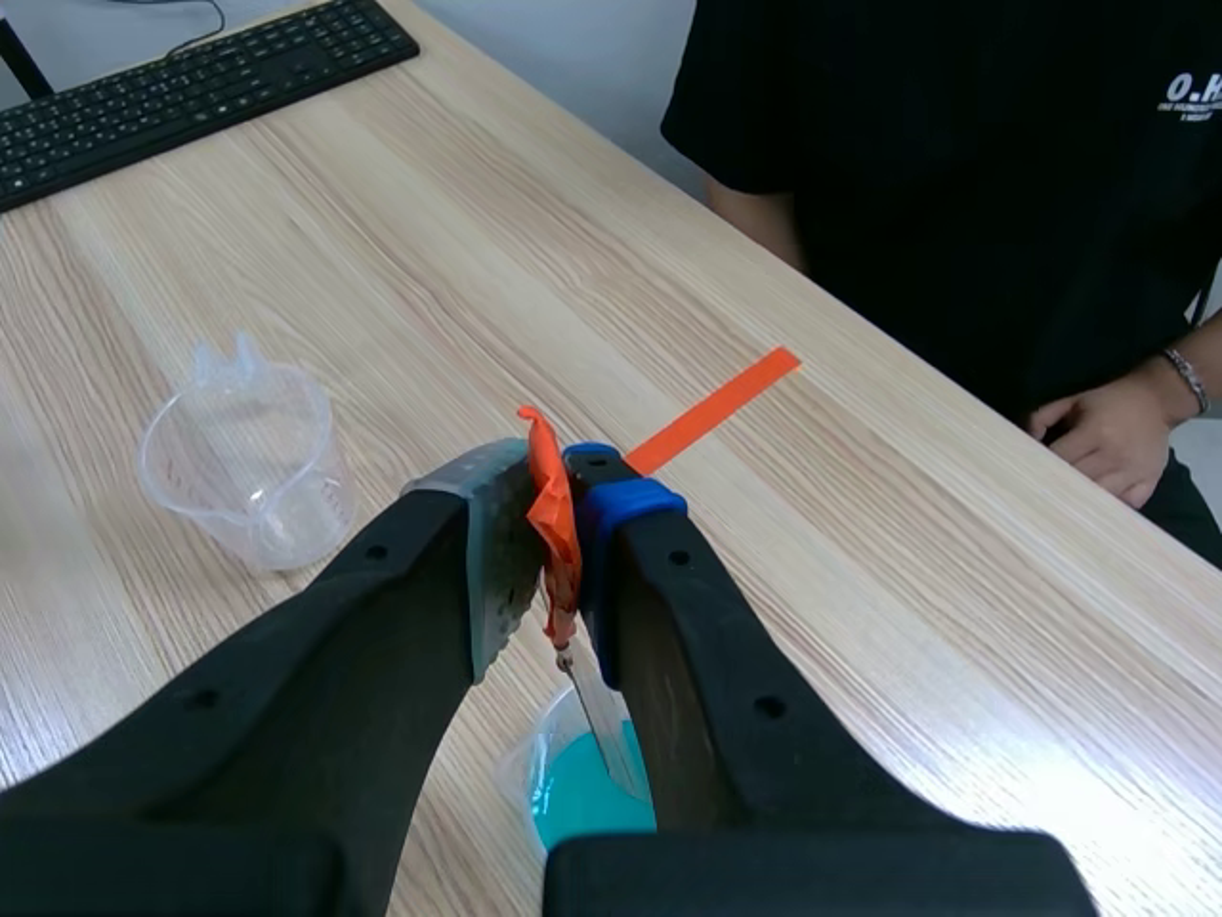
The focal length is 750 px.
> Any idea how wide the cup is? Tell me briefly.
In reality, the cup is 11.4 centimeters wide.
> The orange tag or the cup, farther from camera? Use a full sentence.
Of the orange tag and the cup, the one sitting further away is the cup.
